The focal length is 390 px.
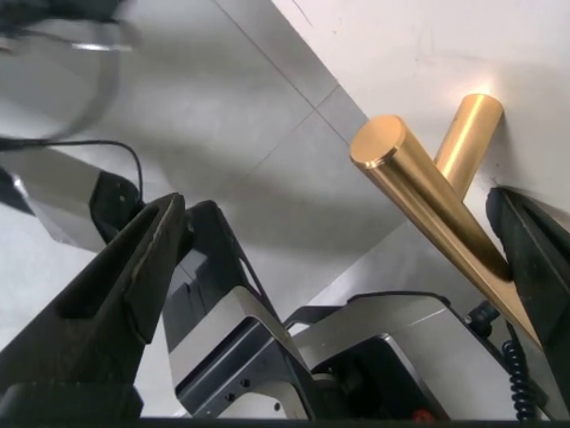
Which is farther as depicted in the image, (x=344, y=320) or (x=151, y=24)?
(x=344, y=320)

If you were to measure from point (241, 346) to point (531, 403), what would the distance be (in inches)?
17.21

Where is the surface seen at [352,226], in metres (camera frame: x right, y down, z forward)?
(0.151, 0.027, 0.857)

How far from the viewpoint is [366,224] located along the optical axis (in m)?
0.856

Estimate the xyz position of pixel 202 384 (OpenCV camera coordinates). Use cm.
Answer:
(-10.1, 21.1, 48.5)

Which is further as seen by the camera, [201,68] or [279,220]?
[279,220]

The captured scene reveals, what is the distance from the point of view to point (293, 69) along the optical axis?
570 millimetres

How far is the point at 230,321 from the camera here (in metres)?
0.505

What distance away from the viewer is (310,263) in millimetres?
928

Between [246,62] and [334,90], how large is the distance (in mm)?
143

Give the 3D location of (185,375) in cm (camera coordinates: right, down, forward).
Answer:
(-12.3, 20.1, 49.1)

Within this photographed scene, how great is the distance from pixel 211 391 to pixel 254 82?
0.430 m

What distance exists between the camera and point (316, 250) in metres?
0.899

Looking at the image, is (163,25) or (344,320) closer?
(163,25)

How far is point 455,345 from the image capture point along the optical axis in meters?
0.648

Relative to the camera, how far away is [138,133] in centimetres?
63.2

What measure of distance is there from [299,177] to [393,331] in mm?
337

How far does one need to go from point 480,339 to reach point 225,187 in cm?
52.1

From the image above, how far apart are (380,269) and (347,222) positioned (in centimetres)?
17.0

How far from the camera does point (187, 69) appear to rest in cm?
55.7

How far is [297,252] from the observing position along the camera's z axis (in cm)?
89.6
